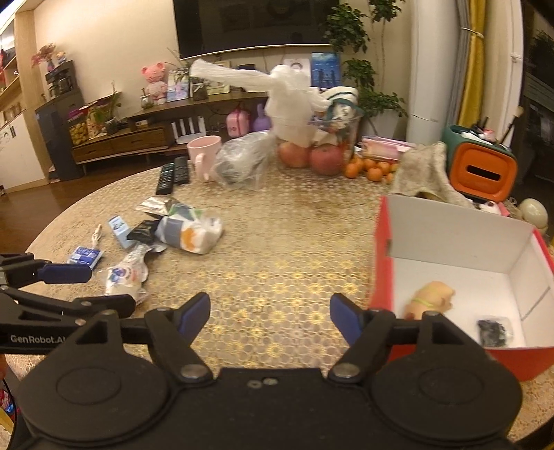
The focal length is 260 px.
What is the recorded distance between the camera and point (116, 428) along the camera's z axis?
0.032 meters

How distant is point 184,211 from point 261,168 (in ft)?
0.742

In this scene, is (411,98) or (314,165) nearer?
(314,165)

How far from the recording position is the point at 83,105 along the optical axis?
183.9 cm

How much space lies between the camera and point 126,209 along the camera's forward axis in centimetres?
54.9

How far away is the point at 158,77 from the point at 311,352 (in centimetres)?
223.7

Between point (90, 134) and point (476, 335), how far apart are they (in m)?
2.804

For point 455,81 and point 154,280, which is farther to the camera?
point 455,81

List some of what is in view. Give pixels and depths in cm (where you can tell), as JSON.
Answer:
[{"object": "pale yellow soft toy", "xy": [432, 297], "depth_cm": 25.3}, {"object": "red box", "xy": [380, 276]}, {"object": "small dark packet", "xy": [493, 330]}]

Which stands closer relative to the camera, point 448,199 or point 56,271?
point 56,271

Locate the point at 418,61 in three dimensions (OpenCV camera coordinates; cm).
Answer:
(92.2, -110.0, 114.7)

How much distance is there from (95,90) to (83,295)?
2488mm

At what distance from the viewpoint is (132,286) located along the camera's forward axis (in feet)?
1.032

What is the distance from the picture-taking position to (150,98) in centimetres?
173.1

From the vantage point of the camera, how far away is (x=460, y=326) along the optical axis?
0.263 meters

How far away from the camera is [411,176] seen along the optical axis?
521 millimetres

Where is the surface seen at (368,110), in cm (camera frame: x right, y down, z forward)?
(61.1, -79.6, 141.8)

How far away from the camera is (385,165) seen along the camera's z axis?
22.01 inches
